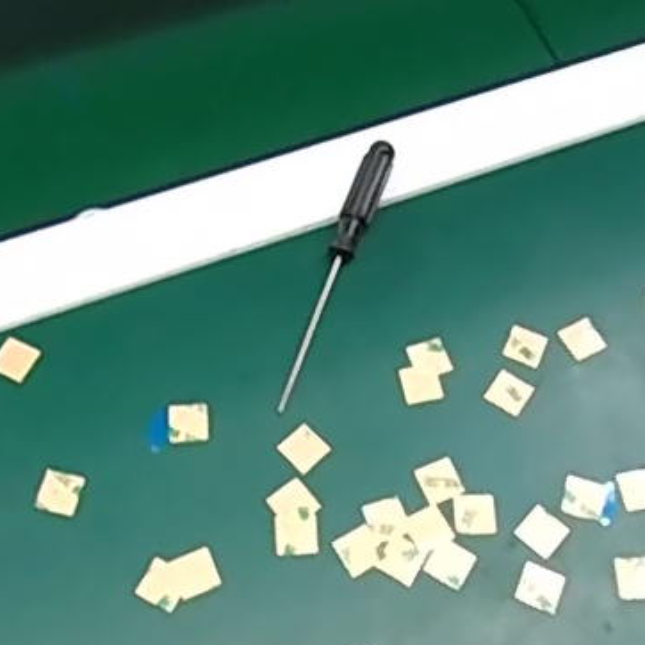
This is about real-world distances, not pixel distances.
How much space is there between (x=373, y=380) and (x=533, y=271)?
0.088 meters

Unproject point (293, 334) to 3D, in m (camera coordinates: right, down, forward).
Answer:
(-0.012, 0.005, 0.413)

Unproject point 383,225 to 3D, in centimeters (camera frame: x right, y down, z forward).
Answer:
(2.7, -4.2, 43.7)

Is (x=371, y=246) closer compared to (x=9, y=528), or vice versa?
(x=9, y=528)

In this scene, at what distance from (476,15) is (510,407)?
0.204 meters

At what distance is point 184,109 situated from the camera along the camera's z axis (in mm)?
499

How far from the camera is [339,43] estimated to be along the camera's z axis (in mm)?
480

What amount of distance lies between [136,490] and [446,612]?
0.411ft

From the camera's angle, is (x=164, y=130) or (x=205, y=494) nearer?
(x=205, y=494)

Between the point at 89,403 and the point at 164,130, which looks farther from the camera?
the point at 164,130

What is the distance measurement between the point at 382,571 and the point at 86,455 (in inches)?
4.83

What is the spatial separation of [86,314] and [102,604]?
0.125 meters

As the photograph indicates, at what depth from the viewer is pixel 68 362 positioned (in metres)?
0.406

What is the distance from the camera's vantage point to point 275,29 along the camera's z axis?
484mm

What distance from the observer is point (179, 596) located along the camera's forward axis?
0.362m

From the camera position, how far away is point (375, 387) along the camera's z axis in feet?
1.324

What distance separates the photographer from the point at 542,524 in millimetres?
380

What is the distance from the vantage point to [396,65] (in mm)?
479

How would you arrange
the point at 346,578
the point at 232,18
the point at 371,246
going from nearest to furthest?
the point at 346,578
the point at 371,246
the point at 232,18

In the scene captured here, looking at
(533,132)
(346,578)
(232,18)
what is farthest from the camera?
(533,132)

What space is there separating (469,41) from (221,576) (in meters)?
0.280

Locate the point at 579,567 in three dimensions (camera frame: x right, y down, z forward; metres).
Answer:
(0.097, 0.092, 0.373)

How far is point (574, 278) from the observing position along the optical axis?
16.95 inches
